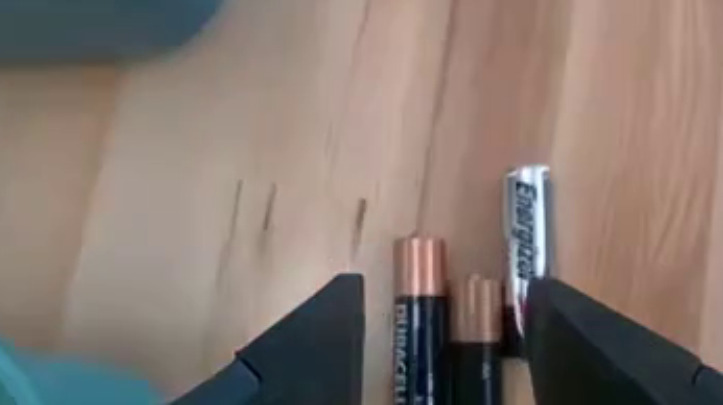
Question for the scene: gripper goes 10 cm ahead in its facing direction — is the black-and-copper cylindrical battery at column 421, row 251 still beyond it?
No.

